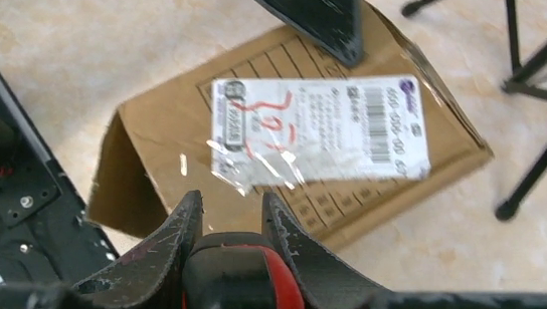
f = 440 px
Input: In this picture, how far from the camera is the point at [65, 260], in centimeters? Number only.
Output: 47.7
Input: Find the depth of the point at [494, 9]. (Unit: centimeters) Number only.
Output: 57.2
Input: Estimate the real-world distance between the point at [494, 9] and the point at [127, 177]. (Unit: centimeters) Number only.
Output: 51.4
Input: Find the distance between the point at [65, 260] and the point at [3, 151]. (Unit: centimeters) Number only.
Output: 14.5
